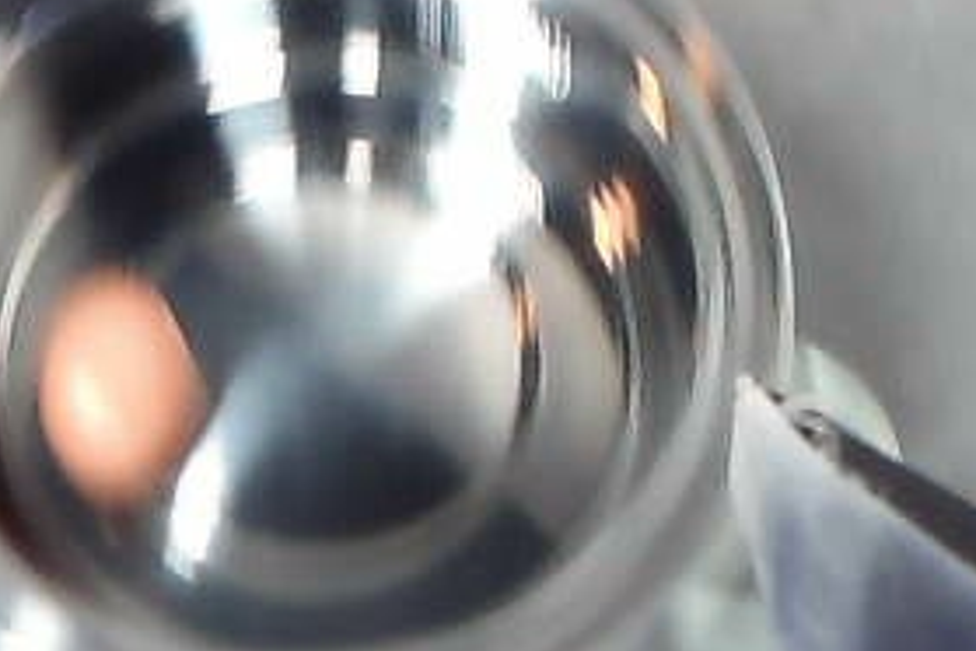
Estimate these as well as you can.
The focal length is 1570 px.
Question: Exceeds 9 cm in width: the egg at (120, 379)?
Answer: no

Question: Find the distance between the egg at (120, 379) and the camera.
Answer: 44.0 cm

